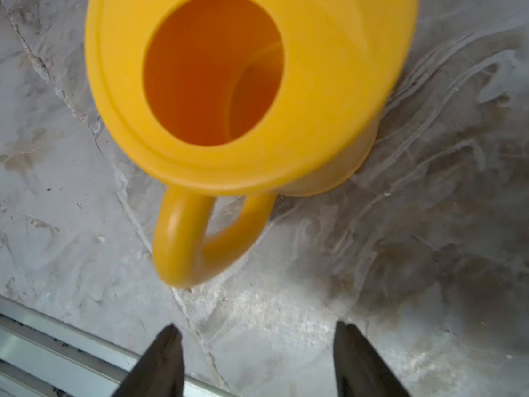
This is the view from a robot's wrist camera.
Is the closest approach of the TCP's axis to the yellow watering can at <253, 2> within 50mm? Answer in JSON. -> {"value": false}
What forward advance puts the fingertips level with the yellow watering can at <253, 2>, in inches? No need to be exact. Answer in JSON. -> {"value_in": 1}
